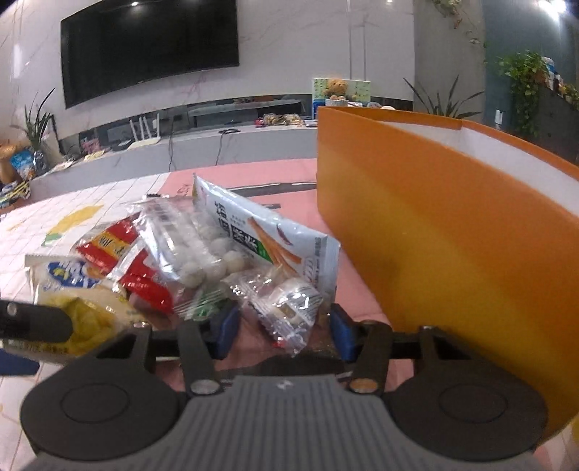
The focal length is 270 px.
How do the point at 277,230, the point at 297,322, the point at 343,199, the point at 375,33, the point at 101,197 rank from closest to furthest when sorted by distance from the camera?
the point at 297,322 < the point at 277,230 < the point at 343,199 < the point at 101,197 < the point at 375,33

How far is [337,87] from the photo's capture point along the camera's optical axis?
1.439 meters

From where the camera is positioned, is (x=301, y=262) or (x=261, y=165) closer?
(x=301, y=262)

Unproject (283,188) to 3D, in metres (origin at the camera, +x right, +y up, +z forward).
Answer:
(-0.004, 0.071, 0.346)

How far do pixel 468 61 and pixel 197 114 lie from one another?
2.065m

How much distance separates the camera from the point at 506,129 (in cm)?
163.1

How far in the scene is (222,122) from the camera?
155.7cm

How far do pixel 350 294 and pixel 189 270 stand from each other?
0.363 ft

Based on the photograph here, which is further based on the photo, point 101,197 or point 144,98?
point 144,98

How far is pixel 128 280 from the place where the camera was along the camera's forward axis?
0.504ft

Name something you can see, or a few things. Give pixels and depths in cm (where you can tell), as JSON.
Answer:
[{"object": "small clear packet", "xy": [286, 308]}, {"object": "white stick-snack bag", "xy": [253, 232], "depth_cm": 17.1}, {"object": "orange box wall", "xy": [434, 232], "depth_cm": 10.6}]

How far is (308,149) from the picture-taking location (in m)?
1.432

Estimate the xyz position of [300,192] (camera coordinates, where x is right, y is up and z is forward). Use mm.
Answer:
(17, 65, 341)

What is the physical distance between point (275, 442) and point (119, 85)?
1806 mm

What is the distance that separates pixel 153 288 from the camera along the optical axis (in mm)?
156

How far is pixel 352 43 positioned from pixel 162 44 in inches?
45.24

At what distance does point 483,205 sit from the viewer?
0.075 metres

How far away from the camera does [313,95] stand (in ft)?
4.920
